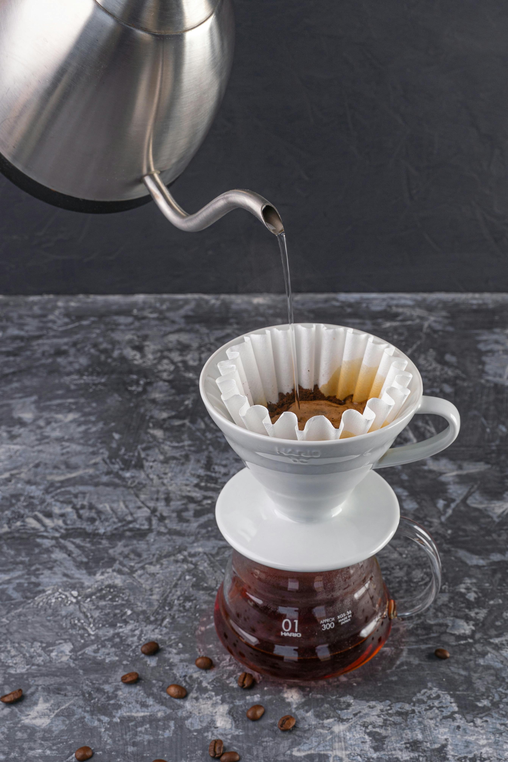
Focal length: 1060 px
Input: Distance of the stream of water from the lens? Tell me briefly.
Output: 598mm.
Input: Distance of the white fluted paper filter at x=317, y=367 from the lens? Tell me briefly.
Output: 592mm.
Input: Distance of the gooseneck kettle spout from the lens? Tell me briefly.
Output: 555mm.
